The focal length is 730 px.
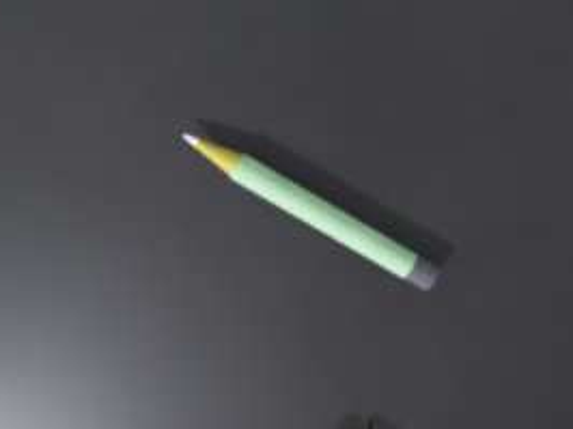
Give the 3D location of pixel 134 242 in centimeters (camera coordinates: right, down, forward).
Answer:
(-6.4, 1.2, 31.3)

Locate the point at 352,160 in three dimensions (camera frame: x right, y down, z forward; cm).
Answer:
(2.7, -2.2, 29.9)

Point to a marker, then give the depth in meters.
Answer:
(322,214), 0.294 meters

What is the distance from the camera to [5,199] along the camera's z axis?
0.311 m

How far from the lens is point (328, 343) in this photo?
32.0 cm

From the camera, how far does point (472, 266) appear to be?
307 millimetres

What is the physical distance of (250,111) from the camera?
0.971ft

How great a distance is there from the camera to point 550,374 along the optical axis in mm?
318

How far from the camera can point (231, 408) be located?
0.330 meters

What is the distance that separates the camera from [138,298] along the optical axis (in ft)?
1.047

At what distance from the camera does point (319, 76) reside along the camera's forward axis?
291mm
